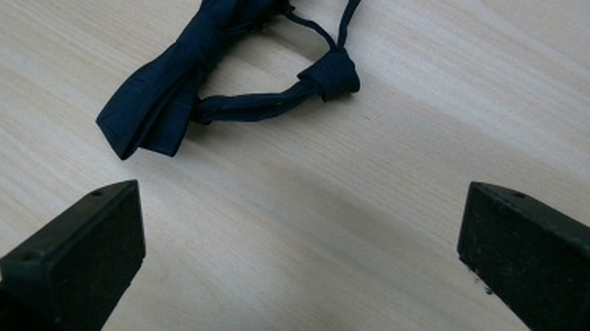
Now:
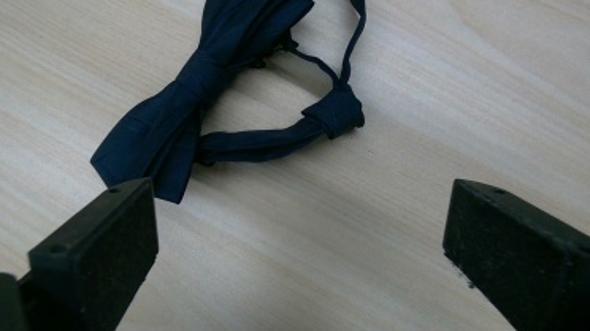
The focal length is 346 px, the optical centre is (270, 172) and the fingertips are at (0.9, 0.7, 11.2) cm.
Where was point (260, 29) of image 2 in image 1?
out of view
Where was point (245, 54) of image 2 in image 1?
[242, 17]
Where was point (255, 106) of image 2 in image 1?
[255, 73]
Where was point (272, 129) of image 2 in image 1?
[268, 92]
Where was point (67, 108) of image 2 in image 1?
[79, 74]
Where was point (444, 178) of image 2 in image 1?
[442, 145]
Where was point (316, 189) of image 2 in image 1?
[311, 153]
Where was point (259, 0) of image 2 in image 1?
out of view
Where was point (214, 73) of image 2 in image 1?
[213, 35]
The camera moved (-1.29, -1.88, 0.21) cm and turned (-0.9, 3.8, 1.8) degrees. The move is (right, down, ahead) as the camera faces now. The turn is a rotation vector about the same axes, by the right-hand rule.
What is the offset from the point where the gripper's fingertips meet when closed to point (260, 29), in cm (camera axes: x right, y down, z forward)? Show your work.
In image 1: out of view, so can't triangulate
Depth by eye ≈ 13.6 cm
Right of the camera = (x - centre x) · depth / focal length = (260 - 270) · 13.6 / 346 = -0.4 cm
Down from the camera = (y - centre y) · depth / focal length = (29 - 172) · 13.6 / 346 = -5.6 cm
From the fingertips = (right, down, depth) - fingertips = (-0.4, -5.6, 13.6) - (0.9, 0.7, 11.2) = (-1.3, -6.3, 2.4) cm
Between the fingers? no
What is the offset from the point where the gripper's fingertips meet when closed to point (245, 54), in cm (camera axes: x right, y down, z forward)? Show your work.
In image 1: (242, 17)
Lens distortion: small
Without the rotation = (242, 17) rotated by (0.9, -3.8, -1.8) degrees = (213, 10)
Shift in y = 10 - 54 = -44 px
Pixels from centre = 10 - 172 = -162 px
Depth = (focal length · move down - pixels from centre · move ahead) / shift = (346 · (-1.88) - (-162) · 0.21) / (-44) = (-650.48 - (-34.02)) / (-44) = -616.46 / (-44) = 14.0 cm
Right of the camera = (x - centre x) · depth / focal length = (245 - 270) · 14.0 / 346 = -1.0 cm
Down from the camera = (y - centre y) · depth / focal length = (54 - 172) · 14.0 / 346 = -4.8 cm
From the fingertips = (right, down, depth) - fingertips = (-1.0, -4.8, 14.0) - (0.9, 0.7, 11.2) = (-1.9, -5.5, 2.8) cm
Between the fingers? no
